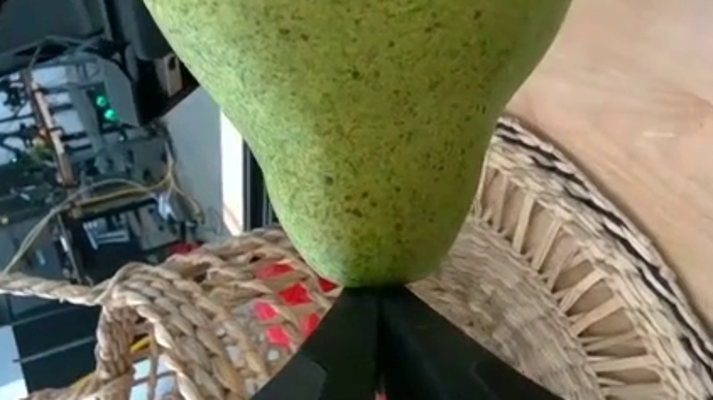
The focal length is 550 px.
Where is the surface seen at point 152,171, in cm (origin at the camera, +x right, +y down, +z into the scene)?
(-159.4, -22.4, 422.4)

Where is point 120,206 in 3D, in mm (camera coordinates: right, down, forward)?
(-1777, 51, 4053)

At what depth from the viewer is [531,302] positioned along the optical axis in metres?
0.30

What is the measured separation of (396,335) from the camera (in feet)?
0.27

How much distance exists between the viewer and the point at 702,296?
22.3 cm

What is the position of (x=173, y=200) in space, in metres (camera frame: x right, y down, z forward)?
(-1.406, 0.001, 4.145)

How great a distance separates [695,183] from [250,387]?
192 millimetres

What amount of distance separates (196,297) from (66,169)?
4.31 meters

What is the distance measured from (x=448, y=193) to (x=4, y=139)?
4971 millimetres

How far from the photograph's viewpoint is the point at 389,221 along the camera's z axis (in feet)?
0.30

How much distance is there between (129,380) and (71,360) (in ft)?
14.20

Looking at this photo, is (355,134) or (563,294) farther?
(563,294)

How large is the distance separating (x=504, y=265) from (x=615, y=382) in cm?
7.9

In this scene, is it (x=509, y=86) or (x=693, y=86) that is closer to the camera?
(x=509, y=86)

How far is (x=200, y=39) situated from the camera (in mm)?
82

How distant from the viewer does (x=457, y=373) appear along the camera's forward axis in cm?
6.7

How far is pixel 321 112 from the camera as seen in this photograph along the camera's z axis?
83 millimetres

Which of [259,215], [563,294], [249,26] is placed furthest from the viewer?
[259,215]

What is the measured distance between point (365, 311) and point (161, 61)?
0.584 ft

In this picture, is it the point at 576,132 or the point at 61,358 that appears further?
the point at 61,358

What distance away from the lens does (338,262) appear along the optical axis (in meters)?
0.10

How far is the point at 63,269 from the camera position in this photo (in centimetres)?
391.6

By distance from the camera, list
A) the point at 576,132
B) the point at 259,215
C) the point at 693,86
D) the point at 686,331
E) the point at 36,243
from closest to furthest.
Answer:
the point at 693,86
the point at 686,331
the point at 576,132
the point at 259,215
the point at 36,243
